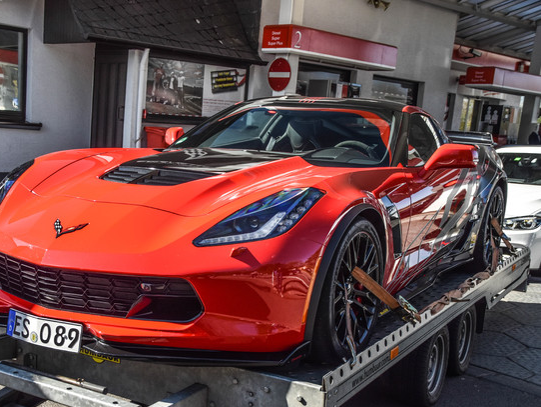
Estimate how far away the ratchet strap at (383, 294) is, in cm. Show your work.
Opposite edges: (351, 272), (420, 321)
Physical span ≈ 42.5 cm
Apparent span = √((420 − 351)² + (321 − 272)²) = 85 px
Focal length ≈ 660 px
Distance = focal length × physical span ÷ apparent span = 660 × 42.5 ÷ 85 = 330.0 cm
